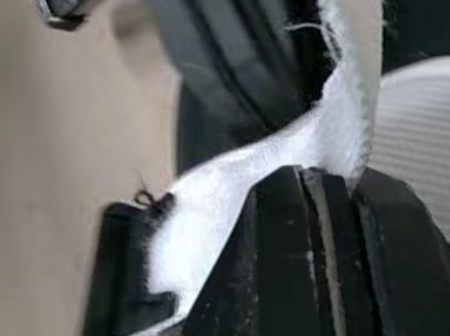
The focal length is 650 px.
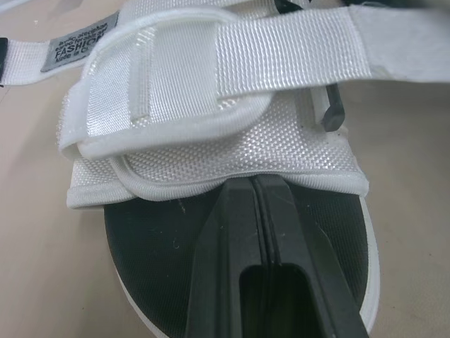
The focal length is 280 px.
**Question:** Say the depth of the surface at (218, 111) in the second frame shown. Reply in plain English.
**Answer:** The surface at (218, 111) in the second frame shown sits about 80 mm away.

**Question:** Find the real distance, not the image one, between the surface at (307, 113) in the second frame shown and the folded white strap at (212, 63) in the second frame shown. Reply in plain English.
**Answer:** Roughly 35 mm in a straight line.

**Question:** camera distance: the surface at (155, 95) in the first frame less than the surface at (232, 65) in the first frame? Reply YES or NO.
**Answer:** NO

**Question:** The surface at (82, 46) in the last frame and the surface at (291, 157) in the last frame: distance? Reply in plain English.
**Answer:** Straight line: 116 mm.

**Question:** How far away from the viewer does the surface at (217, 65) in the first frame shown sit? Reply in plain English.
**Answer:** Around 125 mm.

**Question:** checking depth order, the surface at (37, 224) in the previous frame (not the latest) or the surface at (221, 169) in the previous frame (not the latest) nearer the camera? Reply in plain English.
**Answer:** The surface at (221, 169) in the previous frame (not the latest) is closer.

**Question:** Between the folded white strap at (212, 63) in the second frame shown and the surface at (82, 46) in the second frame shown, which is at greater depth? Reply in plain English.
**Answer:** It's the surface at (82, 46) in the second frame shown.

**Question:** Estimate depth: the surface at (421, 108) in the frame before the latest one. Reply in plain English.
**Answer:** 116 mm, roughly.

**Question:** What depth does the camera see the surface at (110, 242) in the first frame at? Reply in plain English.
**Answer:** Its depth is about 119 mm.

